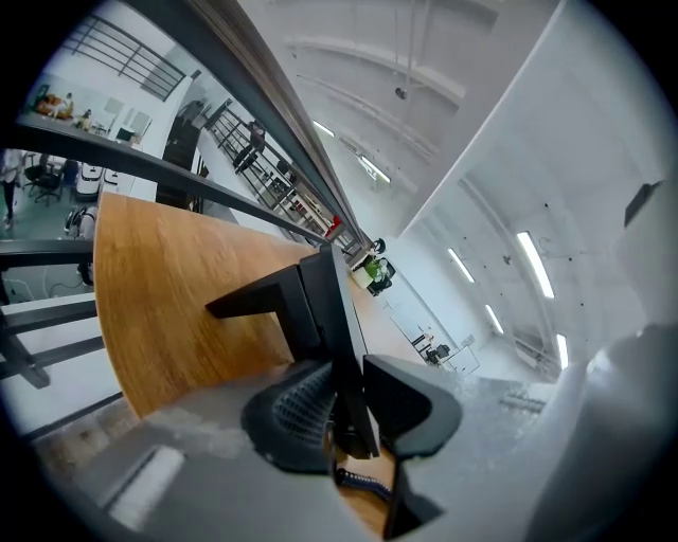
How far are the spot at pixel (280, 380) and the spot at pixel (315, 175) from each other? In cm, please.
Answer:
The direct distance between the spot at pixel (280, 380) and the spot at pixel (315, 175) works out to 43.5 centimeters.
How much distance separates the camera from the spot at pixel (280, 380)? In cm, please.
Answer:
Looking through the camera, the spot at pixel (280, 380) is about 6.3 centimeters away.
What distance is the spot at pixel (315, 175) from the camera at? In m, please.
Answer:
From the lens, the spot at pixel (315, 175) is about 0.368 meters away.
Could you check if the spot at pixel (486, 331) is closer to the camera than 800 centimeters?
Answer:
yes
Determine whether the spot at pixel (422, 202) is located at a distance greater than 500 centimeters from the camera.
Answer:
no
